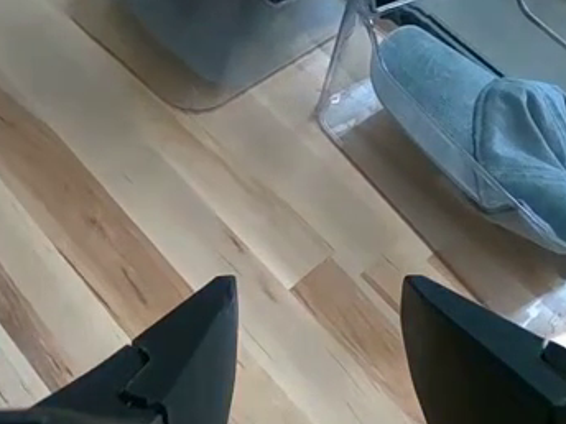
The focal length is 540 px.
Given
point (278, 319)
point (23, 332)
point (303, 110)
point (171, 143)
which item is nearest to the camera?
point (23, 332)

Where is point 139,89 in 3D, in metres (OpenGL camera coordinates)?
(-0.102, 0.087, -0.374)

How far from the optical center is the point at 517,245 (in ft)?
1.271

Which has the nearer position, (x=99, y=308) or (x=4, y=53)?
(x=99, y=308)

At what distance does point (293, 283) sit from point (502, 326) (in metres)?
0.246

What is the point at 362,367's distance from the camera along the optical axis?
307mm

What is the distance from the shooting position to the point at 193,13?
342mm

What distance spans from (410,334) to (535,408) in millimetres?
38

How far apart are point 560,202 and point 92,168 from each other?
27.9 centimetres

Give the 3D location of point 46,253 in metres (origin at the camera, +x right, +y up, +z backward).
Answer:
(-0.130, -0.023, -0.293)

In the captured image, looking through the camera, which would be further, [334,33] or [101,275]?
[334,33]

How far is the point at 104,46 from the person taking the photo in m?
0.387

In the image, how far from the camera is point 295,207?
0.354m

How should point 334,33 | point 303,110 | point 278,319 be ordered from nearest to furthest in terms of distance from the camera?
1. point 278,319
2. point 303,110
3. point 334,33

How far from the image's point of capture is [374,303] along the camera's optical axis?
33.2cm

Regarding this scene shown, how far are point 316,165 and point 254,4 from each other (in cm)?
11.8

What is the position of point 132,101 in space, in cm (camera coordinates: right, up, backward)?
(-10.4, 7.7, -36.6)

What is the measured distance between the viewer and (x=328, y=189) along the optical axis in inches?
14.60

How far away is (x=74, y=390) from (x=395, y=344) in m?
0.281

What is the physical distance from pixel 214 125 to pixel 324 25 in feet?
0.511

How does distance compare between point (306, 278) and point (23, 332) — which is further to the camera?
point (306, 278)

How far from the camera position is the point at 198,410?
71mm

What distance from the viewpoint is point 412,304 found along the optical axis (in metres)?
0.099
